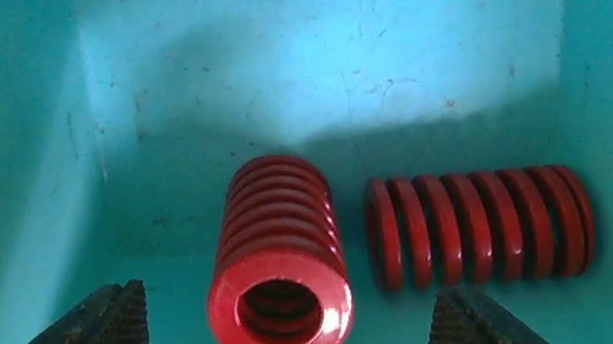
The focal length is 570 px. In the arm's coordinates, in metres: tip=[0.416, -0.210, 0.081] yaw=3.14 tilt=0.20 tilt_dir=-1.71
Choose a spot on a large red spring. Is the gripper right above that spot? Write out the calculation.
Large red spring: at (279, 299)
Where the gripper would land: (294, 273)
Error right in the picture ≈ -0.004 m
Error up in the picture ≈ -0.012 m
Picture right, in the arm's axes = (cos(yaw), sin(yaw)) = (cos(3.14), sin(3.14)) = (-1.000, 0.002)
Picture up, in the arm's axes = (-sin(yaw), cos(yaw)) = (-0.002, -1.000)
Move = error right × picture right + error up × picture up = -0.004 × (-1.000, 0.002) + (-0.012) × (-0.002, -1.000) = (0.004, 0.012) m
Target = tip + move = (0.416, -0.210) + (0.004, 0.012) = (0.420, -0.198) m
Distance to move = √(0.004² + 0.012²) = 0.013 m
Lined up (within 0.02 m)? 0.013 < 0.02, so yes
